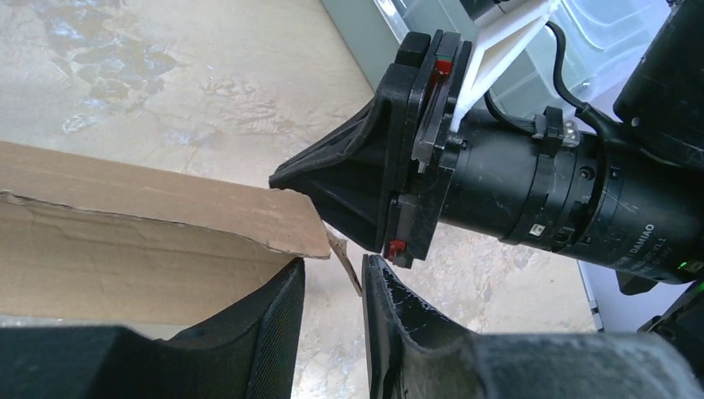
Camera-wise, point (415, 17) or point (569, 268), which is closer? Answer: point (415, 17)
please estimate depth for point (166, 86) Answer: approx. 13.4 inches
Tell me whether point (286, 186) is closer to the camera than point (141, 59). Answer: yes
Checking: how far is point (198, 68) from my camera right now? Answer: approx. 14.0 inches
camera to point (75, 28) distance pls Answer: approx. 12.6 inches
